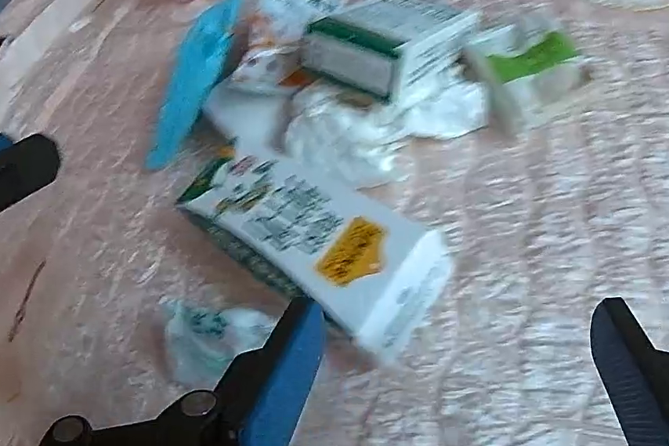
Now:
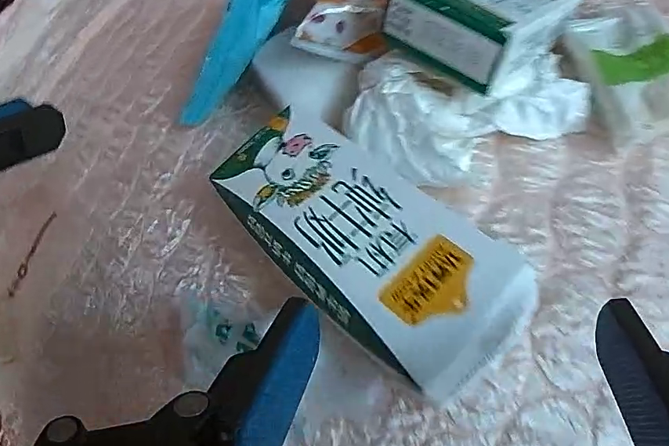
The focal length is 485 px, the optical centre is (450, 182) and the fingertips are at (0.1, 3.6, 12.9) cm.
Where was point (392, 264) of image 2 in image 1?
[324, 243]
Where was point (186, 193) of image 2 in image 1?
[159, 226]
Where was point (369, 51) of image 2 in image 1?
[298, 84]
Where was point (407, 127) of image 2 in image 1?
[333, 140]
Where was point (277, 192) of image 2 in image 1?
[231, 204]
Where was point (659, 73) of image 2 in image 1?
[546, 66]
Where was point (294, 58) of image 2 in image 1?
[236, 97]
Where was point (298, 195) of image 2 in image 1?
[247, 203]
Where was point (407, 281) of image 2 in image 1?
[336, 255]
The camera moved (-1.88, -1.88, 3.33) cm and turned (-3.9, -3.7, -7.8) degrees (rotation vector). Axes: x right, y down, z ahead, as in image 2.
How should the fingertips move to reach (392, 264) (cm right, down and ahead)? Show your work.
Match in image 1: (324, 243)
Lens distortion: small
With the camera's turn undone = (324, 243) rotated by (3.9, 3.7, 7.8) degrees = (353, 194)
Parallax in y = 194 − 264 = -70 px
Pixels from centre = 194 − 182 = 12 px
Depth = (focal length × move down − pixels from centre × move ahead) / parallax = (485 × (-1.88) − 12 × 3.33) / (-70) = (-911.8 − 39.96) / (-70) = -951.76 / (-70) = 13.6 cm
Right of the camera = (x − centre x) × depth / focal length = (392 − 450) × 13.6 / 485 = -1.6 cm
Down from the camera = (y − centre y) × depth / focal length = (264 − 182) × 13.6 / 485 = 2.3 cm
Offset = (right, down, depth) − fingertips = (-1.6, 2.3, 13.6) − (0.1, 3.6, 12.9) = (-1.7, -1.3, 0.7) cm
Would closing now pinch that exact spot? maybe
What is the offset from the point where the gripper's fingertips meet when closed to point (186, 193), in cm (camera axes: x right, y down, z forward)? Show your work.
Match in image 1: (159, 226)
Lens distortion: large, but it has little effect on this depth
With the camera's turn undone = (159, 226) rotated by (3.9, 3.7, 7.8) degrees = (199, 156)
Parallax in y = 156 − 193 = -37 px
Pixels from centre = 156 − 182 = -26 px
Depth = (focal length × move down − pixels from centre × move ahead) / parallax = (485 × (-1.88) − (-26) × 3.33) / (-37) = (-911.8 − (-86.58)) / (-37) = -825.22 / (-37) = 22.3 cm
Right of the camera ≈ -13.6 cm
Down from the camera ≈ 0.6 cm
Offset = (right, down, depth) − fingertips = (-13.6, 0.6, 22.3) − (0.1, 3.6, 12.9) = (-13.7, -3.0, 9.4) cm
Would closing now pinch that exact spot? no
